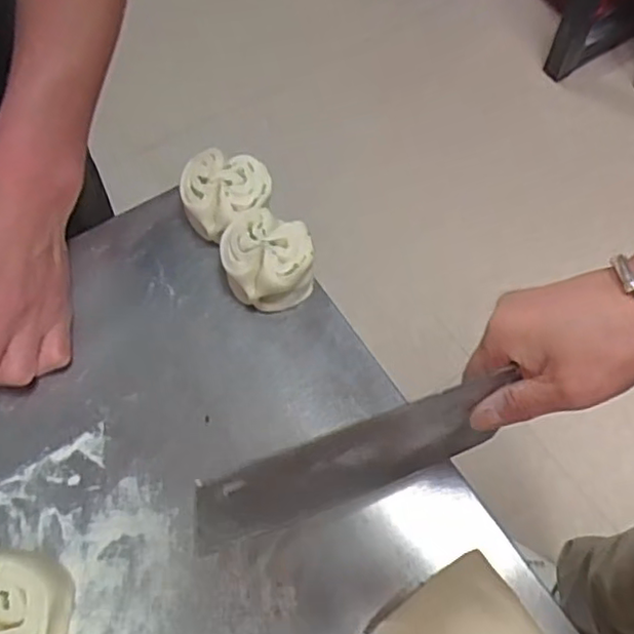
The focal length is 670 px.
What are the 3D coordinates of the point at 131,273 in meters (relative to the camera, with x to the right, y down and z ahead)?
(-0.135, -0.032, 0.492)

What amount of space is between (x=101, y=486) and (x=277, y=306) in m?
0.17

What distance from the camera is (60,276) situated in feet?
1.50

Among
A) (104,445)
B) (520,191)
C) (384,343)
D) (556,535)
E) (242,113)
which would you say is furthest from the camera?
(242,113)

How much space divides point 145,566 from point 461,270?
100.8cm

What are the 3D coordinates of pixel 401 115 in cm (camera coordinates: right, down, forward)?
(19.4, -46.2, 154.5)

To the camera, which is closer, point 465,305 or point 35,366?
point 35,366

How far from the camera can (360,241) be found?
128.0 centimetres

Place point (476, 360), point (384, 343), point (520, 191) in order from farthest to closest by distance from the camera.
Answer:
1. point (520, 191)
2. point (384, 343)
3. point (476, 360)

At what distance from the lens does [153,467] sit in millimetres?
428

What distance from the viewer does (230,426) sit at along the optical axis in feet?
1.44

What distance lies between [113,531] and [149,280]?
0.581ft

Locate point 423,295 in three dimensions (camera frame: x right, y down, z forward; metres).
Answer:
(0.202, -0.040, 1.277)

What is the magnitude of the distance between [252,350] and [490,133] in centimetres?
116.2

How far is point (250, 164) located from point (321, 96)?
1138 millimetres

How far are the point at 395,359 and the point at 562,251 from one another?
1.381 feet

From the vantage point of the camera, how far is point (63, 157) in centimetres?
45.1

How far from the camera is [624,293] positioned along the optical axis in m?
0.32

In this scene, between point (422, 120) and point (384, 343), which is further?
point (422, 120)

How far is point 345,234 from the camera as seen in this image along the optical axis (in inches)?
50.33

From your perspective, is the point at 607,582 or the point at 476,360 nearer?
the point at 476,360

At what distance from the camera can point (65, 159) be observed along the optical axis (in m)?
0.45

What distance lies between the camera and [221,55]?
1484mm
